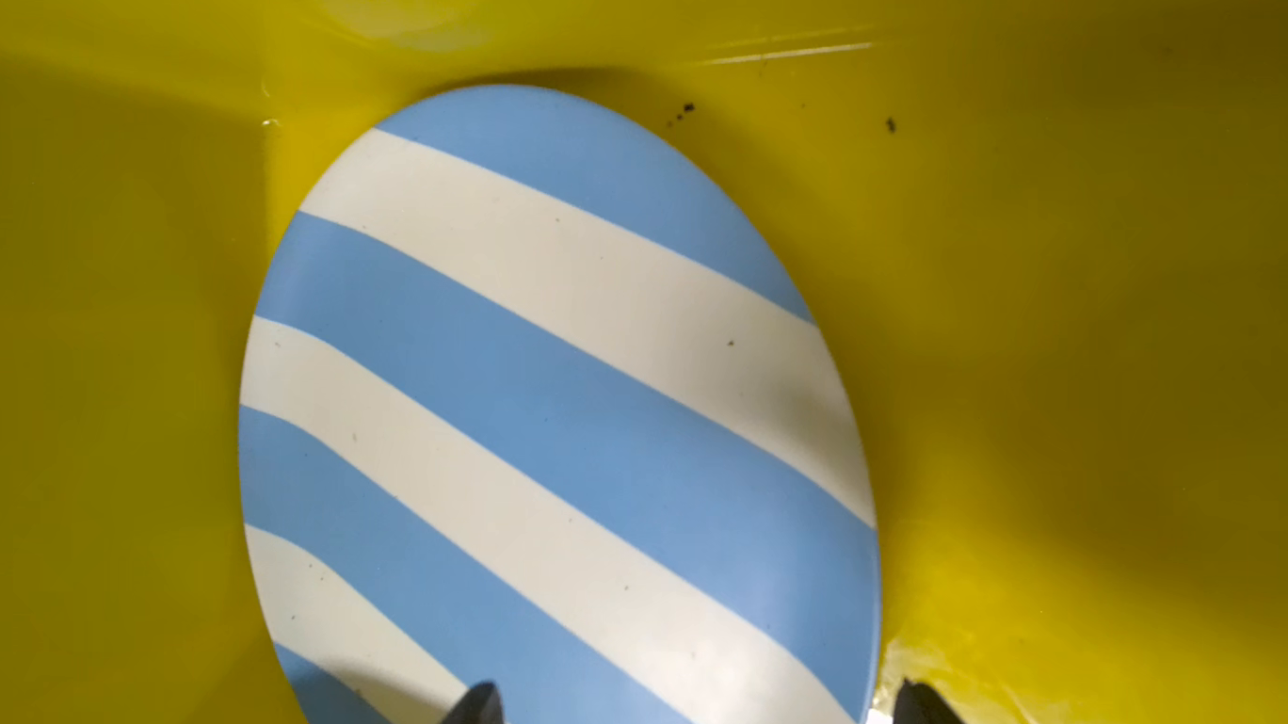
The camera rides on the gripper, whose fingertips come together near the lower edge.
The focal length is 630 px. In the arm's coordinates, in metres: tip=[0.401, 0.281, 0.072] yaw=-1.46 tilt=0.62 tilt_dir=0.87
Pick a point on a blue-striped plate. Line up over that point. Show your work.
Blue-striped plate: at (557, 500)
Going straight down, the gripper lands at: (782, 617)
Error right in the image ~ -0.058 m
Error up in the image ~ 0.016 m
Image right, in the arm's axes = (cos(yaw), sin(yaw)) = (cos(-1.46), sin(-1.46)) = (0.111, -0.994)
Image up, in the arm's axes = (-sin(yaw), cos(yaw)) = (0.994, 0.111)
Move = error right * image right + error up * image up = -0.058 * (0.111, -0.994) + 0.016 * (0.994, 0.111) = (0.009, 0.059) m
Goal = tip + move = (0.401, 0.281) + (0.009, 0.059) = (0.410, 0.340) m
Length of the move = sqrt(0.009**2 + 0.059**2) = 0.060 m
Lined up to begin with (within 0.02 m)? 0.060 >= 0.02, so no
